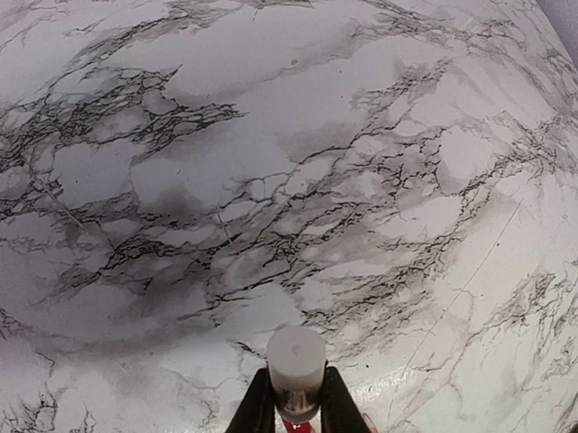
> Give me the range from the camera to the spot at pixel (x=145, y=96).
around 0.166 meters
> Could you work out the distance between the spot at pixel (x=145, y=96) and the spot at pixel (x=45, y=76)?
around 0.092 meters
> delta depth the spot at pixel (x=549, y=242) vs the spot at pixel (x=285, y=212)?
around 0.047 meters
